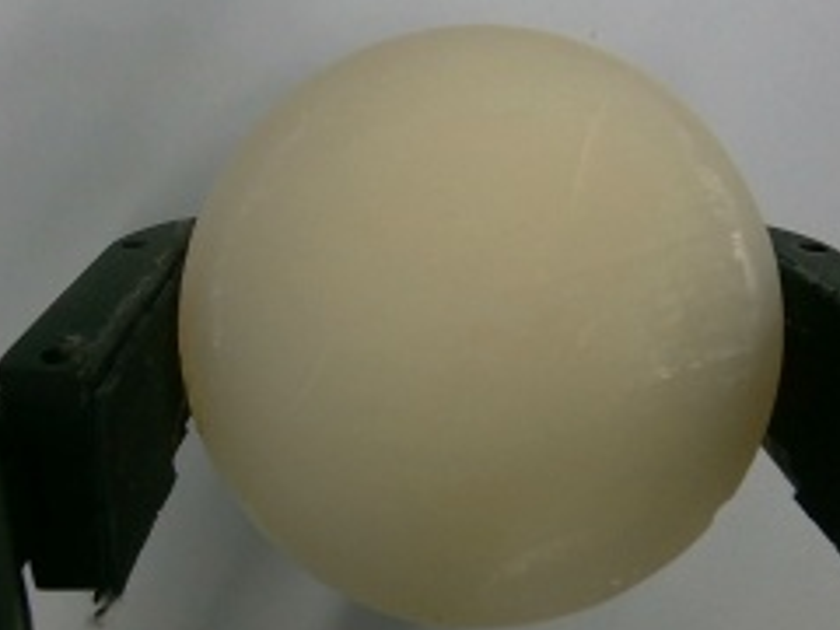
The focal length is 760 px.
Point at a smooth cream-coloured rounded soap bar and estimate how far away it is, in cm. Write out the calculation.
Position in the image: (481, 320)
Endpoints: (183, 327), (778, 327)
Size in pixels = 778 - 183 = 595 px
Physical size: about 6.1 cm
Depth = focal length * physical size / size in pixels = 760 * 6.1 / 595 = 7.8 cm
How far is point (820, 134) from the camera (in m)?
0.15
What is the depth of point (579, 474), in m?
0.07
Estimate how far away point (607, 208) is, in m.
0.07
